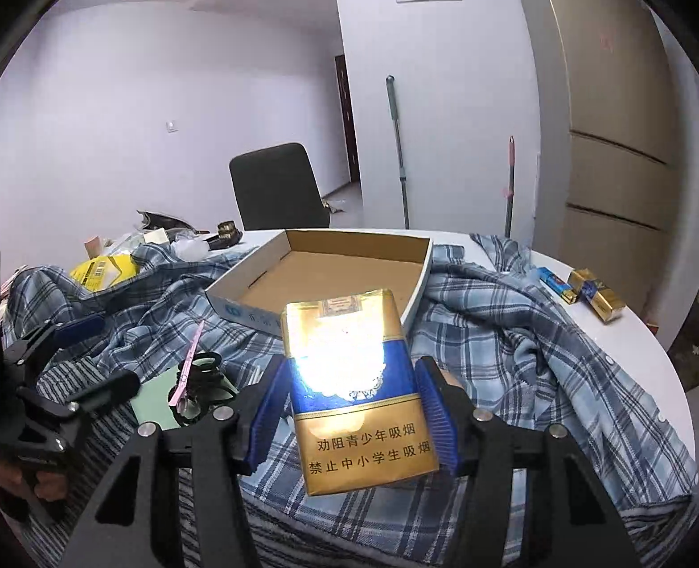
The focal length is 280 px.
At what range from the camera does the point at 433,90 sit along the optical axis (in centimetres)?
102.7

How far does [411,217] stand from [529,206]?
0.65m

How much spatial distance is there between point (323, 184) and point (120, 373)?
12.034 ft

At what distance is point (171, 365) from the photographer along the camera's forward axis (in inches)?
9.45

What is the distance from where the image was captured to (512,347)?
0.21 meters

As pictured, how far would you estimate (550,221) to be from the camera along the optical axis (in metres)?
0.86

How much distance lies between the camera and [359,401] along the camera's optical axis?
0.10 metres

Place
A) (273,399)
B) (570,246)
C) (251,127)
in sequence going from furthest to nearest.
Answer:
(251,127) > (570,246) > (273,399)

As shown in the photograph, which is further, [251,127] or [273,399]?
[251,127]

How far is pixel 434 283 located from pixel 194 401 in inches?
10.99

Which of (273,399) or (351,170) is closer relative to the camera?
(273,399)

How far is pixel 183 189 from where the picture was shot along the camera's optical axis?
165.0 cm

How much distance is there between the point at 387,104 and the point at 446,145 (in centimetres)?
35.7

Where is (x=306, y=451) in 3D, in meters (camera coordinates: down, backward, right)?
(0.064, -0.090, -0.017)

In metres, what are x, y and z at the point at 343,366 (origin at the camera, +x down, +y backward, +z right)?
(0.034, -0.109, -0.003)

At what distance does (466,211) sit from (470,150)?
320 millimetres

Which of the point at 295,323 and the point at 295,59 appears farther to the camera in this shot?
the point at 295,59

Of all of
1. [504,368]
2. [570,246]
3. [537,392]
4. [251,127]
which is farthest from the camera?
[251,127]

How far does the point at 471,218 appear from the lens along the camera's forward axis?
1297mm

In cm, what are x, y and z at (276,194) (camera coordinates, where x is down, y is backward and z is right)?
(-39.5, -113.0, -32.1)

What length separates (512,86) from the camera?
845 mm

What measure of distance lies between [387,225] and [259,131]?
1.74 m

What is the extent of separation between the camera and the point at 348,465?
0.283ft
